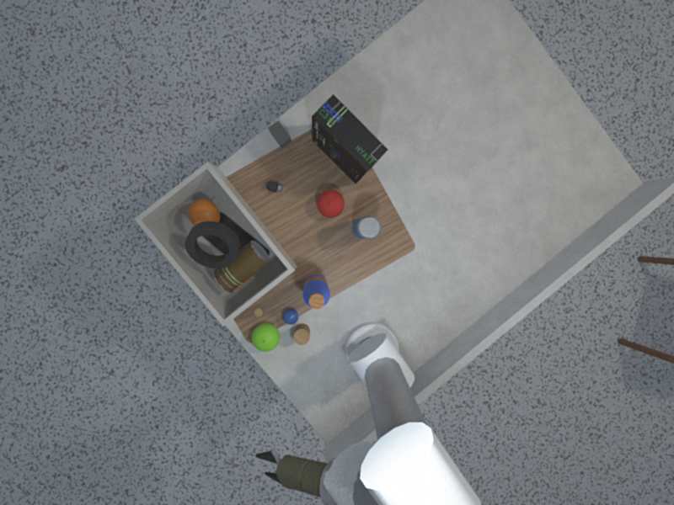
In the real scene, the bottle at (316,291) and the surface at (46,68) are separated by 161.4 cm, point to point.
From where the picture was taken, the block at (280,134) is about 95.9 cm away.
In camera coordinates, the surface at (238,21) has a depth of 167.3 cm.
Measured from the camera, the can at (366,227) is 88.8 cm away.
